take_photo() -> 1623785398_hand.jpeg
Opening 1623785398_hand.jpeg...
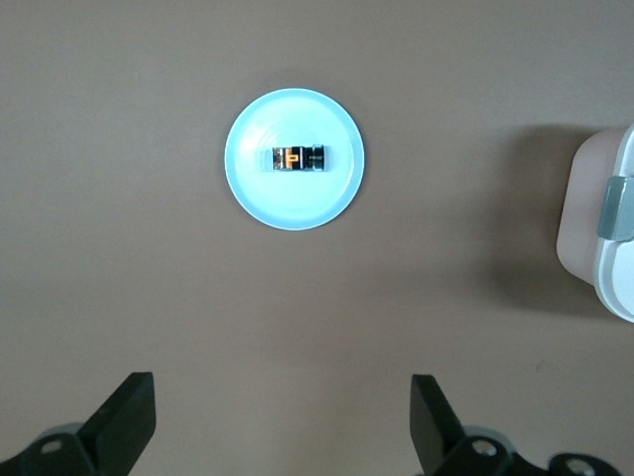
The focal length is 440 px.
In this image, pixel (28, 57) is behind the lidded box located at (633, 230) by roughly 13.2cm.
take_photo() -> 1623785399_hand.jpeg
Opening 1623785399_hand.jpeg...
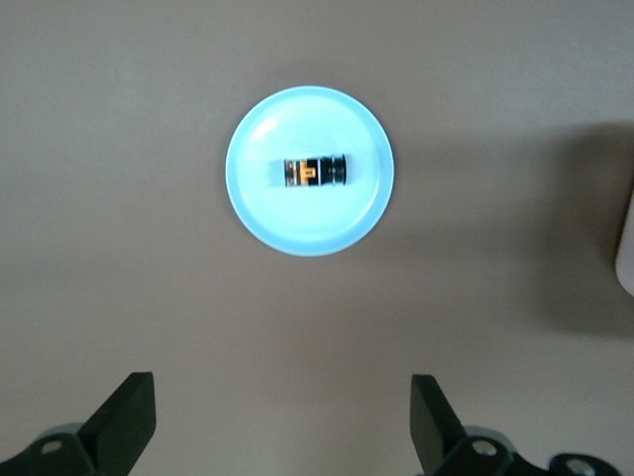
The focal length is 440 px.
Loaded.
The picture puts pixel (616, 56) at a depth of 47.0cm.
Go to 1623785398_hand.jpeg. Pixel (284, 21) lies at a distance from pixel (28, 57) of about 35.1cm.
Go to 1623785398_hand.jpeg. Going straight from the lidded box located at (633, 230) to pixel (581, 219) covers 8.6cm.
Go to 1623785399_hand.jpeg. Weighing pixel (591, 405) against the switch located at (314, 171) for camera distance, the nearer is the switch located at (314, 171).
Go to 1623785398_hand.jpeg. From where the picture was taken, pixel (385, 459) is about 66.2cm away.
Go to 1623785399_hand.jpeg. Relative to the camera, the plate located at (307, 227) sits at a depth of 50.7cm.
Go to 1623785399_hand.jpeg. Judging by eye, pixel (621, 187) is 50.3cm from the camera.
